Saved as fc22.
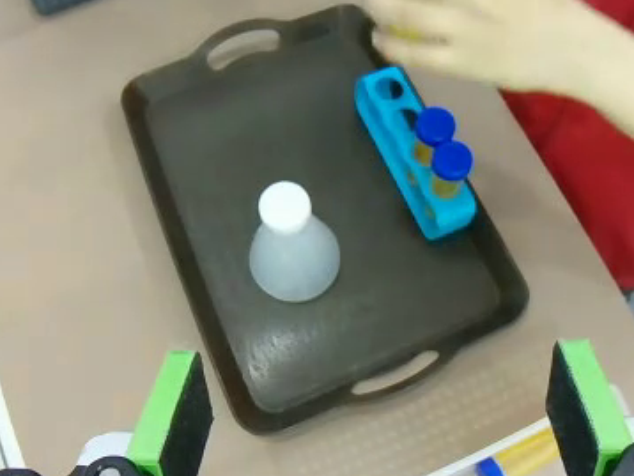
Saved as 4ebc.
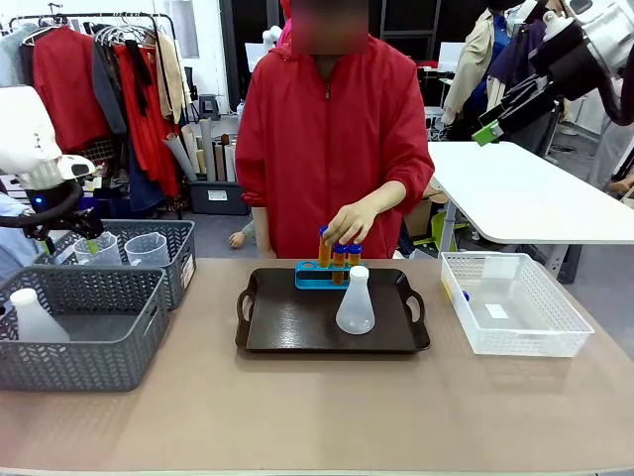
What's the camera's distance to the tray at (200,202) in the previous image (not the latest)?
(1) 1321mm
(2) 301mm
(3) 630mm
3
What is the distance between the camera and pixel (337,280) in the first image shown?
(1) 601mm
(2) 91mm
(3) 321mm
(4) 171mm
1
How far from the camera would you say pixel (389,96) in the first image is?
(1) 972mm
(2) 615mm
2
